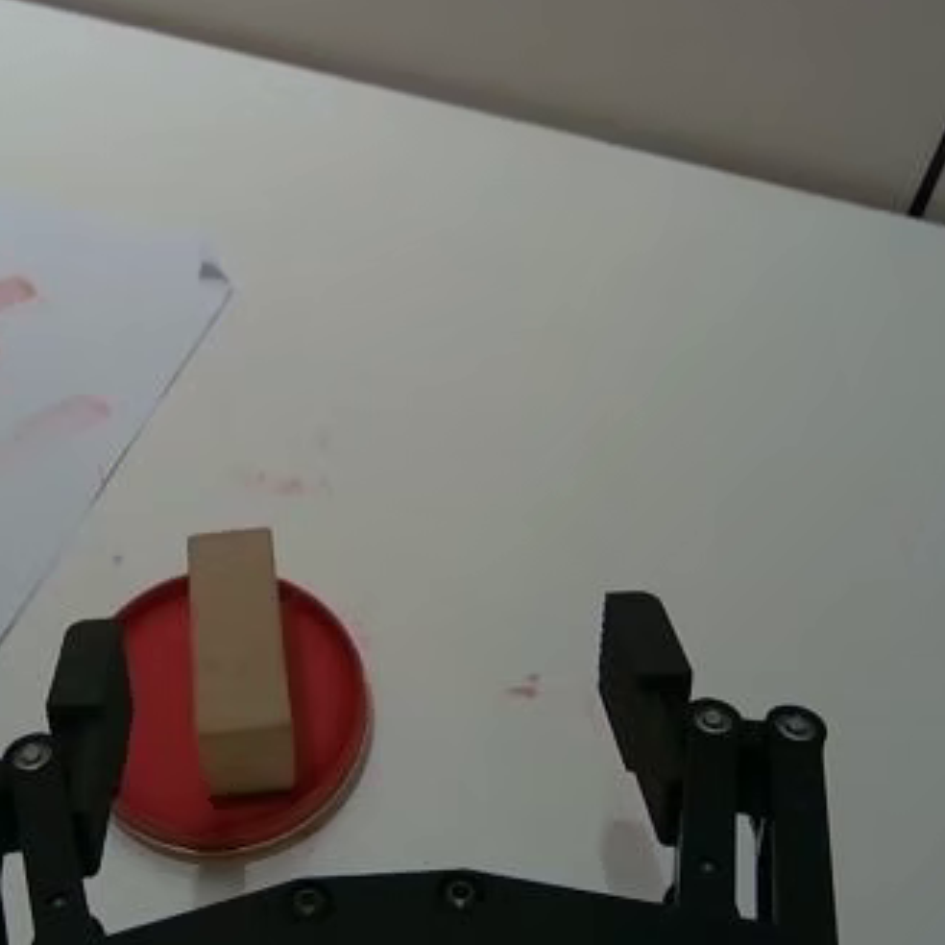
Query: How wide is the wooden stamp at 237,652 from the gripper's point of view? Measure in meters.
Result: Probably around 0.018 m.
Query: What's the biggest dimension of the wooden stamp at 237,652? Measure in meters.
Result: About 0.054 m.
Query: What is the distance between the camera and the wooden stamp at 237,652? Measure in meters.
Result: Roughly 0.225 m.
